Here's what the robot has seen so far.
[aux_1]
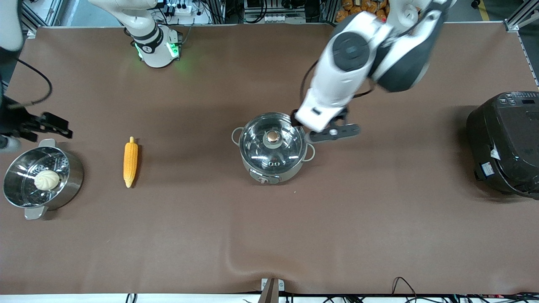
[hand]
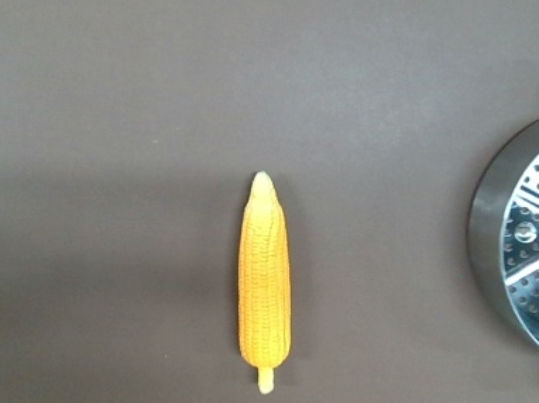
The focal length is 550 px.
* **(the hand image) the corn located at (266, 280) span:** 21.4 centimeters
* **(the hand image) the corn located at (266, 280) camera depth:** 48.3 centimeters
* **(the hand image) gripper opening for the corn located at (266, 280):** 4.8 centimeters
